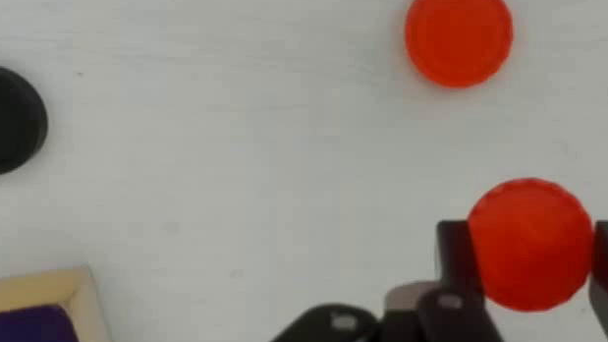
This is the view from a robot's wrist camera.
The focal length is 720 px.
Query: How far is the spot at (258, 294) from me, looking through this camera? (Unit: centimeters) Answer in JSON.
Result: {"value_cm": 23.5}
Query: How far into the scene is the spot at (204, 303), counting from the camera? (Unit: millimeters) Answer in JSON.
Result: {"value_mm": 237}
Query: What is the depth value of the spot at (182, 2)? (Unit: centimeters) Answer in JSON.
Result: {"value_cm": 21.1}
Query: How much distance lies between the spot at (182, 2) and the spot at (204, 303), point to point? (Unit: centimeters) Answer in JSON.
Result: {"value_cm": 9.3}
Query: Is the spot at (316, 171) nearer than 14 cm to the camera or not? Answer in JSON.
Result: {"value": false}
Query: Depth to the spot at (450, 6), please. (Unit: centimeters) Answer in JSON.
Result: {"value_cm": 20.3}
